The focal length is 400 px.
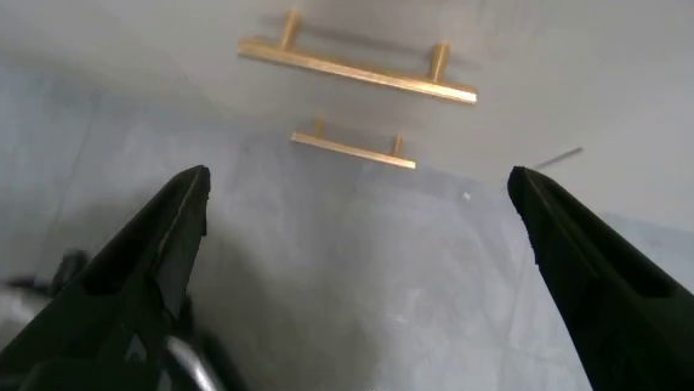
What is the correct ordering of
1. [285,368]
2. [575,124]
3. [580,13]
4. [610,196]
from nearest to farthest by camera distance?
[580,13] → [575,124] → [610,196] → [285,368]

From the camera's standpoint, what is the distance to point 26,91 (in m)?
0.68

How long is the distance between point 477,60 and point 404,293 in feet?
1.52

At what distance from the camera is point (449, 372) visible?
62.8 centimetres

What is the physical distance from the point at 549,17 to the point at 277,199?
527 millimetres

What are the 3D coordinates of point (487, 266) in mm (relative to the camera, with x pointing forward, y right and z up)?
(652, 226, -115)

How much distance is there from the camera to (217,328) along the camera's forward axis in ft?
2.17

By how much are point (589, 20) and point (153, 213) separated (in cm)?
20.9

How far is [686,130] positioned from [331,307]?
1.650 feet

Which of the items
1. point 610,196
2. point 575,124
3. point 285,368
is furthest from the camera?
point 285,368

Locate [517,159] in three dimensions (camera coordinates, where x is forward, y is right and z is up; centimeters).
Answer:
(41.0, 17.4, 3.7)

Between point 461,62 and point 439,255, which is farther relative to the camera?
point 439,255

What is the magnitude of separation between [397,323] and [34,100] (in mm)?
741

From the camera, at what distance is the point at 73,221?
25.88 inches

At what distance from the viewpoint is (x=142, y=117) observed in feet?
2.22

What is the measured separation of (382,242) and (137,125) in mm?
469

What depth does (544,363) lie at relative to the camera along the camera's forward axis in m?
0.63

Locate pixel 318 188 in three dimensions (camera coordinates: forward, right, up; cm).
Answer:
(66.9, -4.8, 1.1)

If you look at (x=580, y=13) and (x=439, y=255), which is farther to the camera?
(x=439, y=255)

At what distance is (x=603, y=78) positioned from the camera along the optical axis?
0.777 feet

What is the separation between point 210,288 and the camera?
2.149ft

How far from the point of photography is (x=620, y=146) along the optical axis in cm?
32.8

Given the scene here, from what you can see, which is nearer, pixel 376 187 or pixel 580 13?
pixel 580 13
